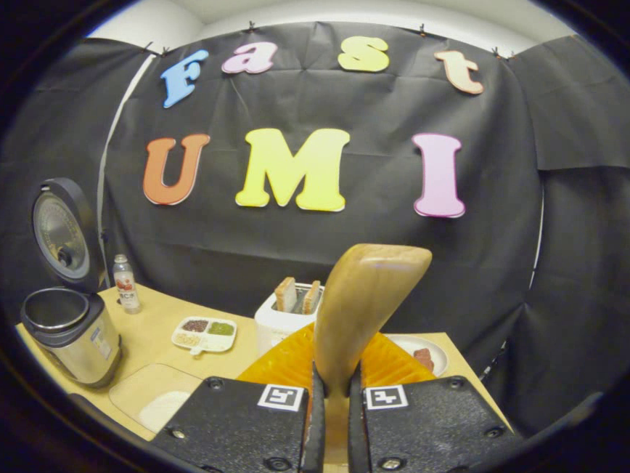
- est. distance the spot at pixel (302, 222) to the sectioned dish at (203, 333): 45.9 centimeters
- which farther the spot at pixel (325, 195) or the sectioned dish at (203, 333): the spot at pixel (325, 195)
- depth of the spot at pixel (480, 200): 59.9 centimeters
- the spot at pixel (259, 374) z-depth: 8.4 centimeters
